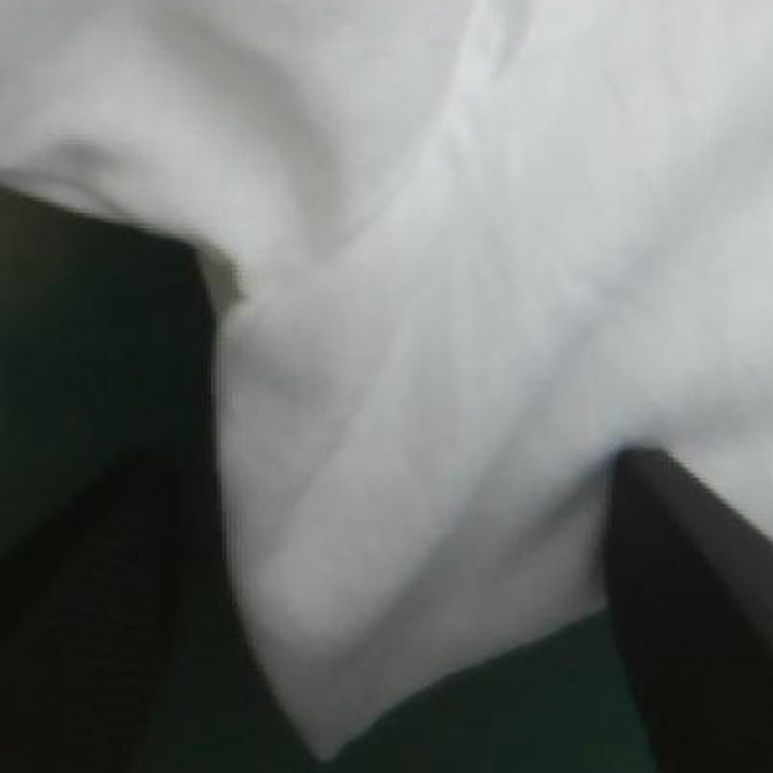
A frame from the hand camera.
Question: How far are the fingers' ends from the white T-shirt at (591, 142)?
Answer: Around 52 mm.

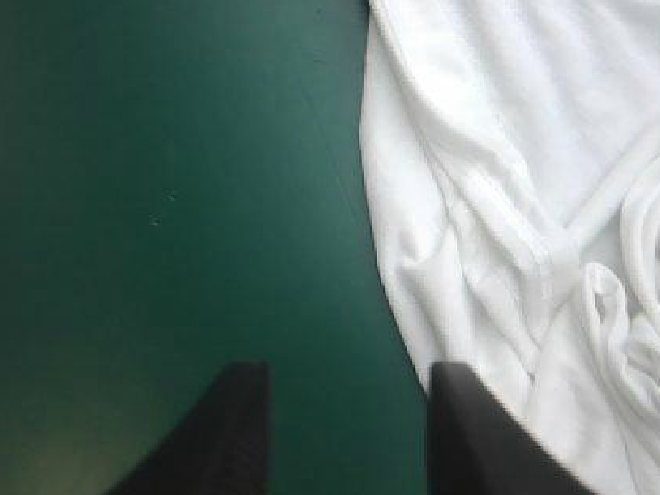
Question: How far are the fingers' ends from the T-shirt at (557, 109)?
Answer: Around 249 mm.

